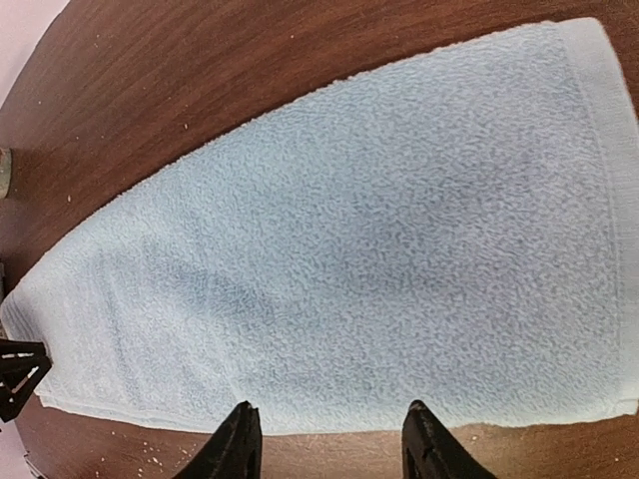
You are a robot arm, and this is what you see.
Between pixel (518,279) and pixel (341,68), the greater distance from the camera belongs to pixel (341,68).
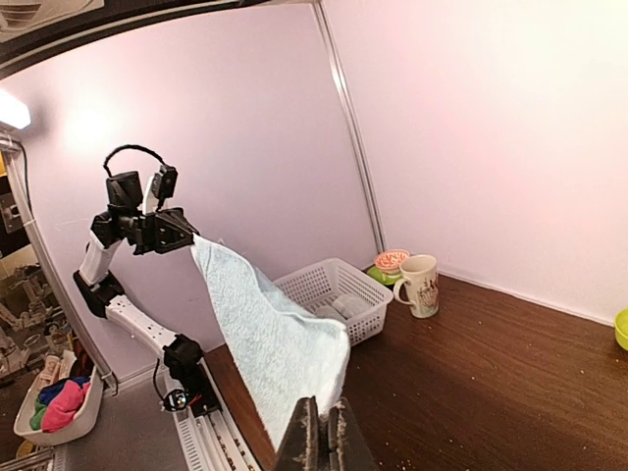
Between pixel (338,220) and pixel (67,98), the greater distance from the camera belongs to pixel (338,220).
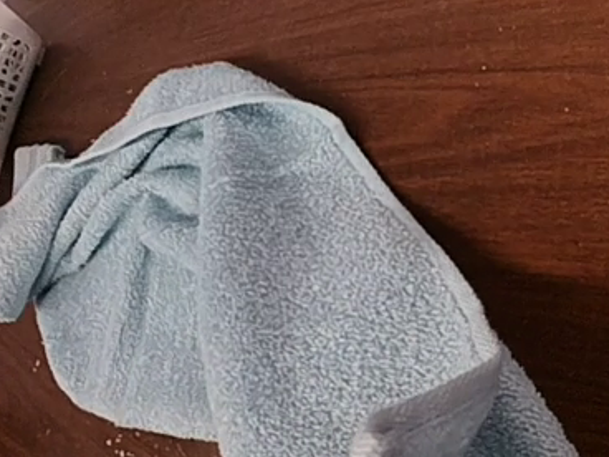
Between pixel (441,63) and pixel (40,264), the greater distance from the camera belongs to pixel (40,264).
